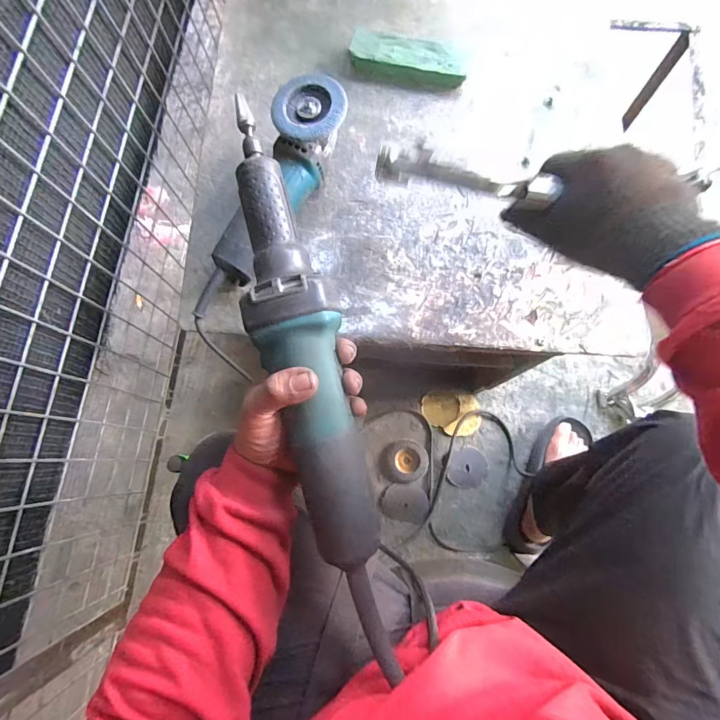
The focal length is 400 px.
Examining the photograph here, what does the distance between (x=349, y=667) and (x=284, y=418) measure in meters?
0.232

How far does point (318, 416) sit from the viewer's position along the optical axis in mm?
304

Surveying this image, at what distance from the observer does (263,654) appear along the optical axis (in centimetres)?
33.5

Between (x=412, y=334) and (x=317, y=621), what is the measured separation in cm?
32.7

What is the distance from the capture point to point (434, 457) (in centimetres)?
89.3

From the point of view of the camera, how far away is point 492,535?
853mm

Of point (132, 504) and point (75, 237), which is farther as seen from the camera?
point (132, 504)

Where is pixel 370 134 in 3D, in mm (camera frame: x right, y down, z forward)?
(15, -325, 578)

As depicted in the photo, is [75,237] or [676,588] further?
[75,237]

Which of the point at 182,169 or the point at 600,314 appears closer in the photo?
the point at 600,314

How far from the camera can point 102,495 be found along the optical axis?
663mm

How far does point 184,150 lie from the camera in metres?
0.791

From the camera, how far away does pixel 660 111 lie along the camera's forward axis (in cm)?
75.7

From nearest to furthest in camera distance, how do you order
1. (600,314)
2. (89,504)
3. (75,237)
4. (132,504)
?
(600,314) → (75,237) → (89,504) → (132,504)

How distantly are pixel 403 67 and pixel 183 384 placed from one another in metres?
0.801

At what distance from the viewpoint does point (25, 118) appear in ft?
1.541

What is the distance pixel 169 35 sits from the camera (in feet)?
2.376

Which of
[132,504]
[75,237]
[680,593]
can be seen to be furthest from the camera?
[132,504]

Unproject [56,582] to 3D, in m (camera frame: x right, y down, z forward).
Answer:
(-0.440, 0.322, 0.581)

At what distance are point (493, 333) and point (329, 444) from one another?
0.979 feet

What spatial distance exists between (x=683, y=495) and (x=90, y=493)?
78.2 cm

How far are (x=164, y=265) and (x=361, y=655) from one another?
0.717 meters

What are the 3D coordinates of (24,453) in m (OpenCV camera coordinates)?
(-0.428, 0.119, 0.511)
